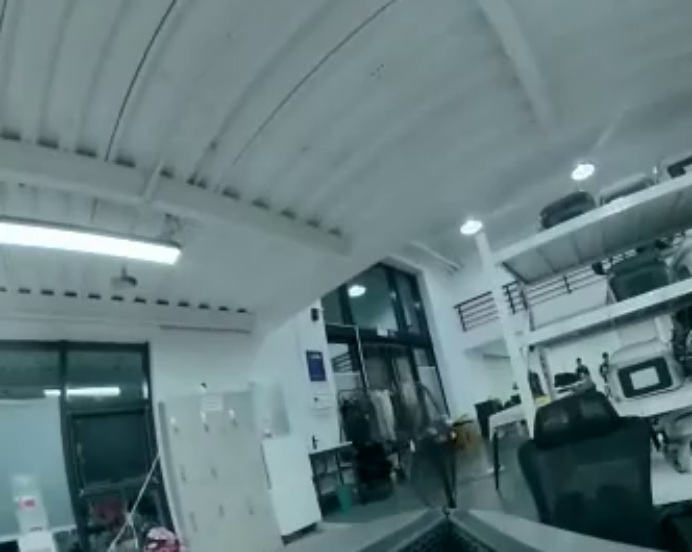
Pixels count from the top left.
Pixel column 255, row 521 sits 253.0 cm from the camera.
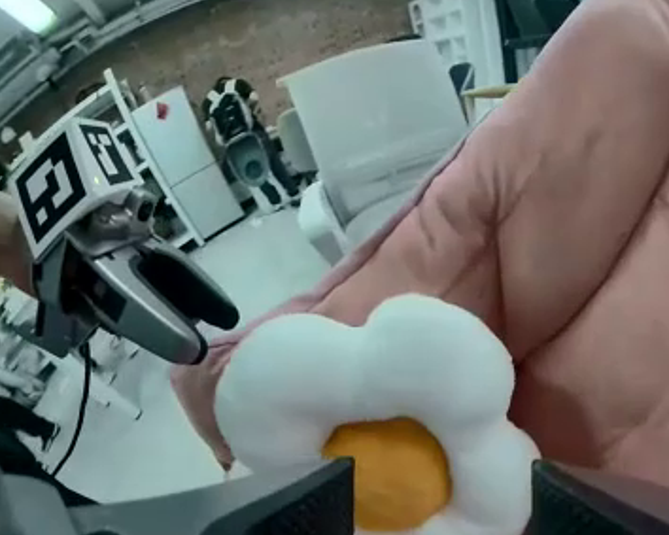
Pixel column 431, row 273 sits 24.3 cm from the camera.
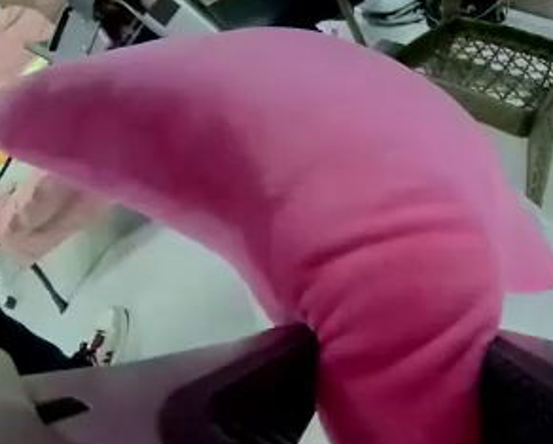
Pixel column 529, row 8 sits 77.8 cm from the camera.
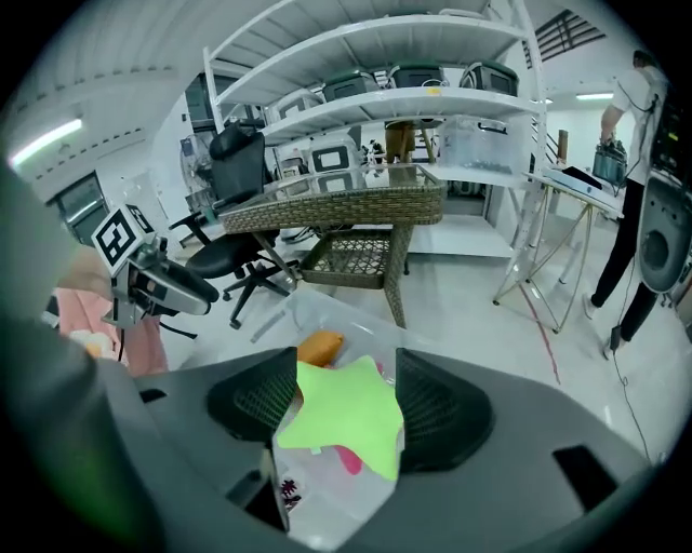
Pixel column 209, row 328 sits 89.5 cm from the camera.
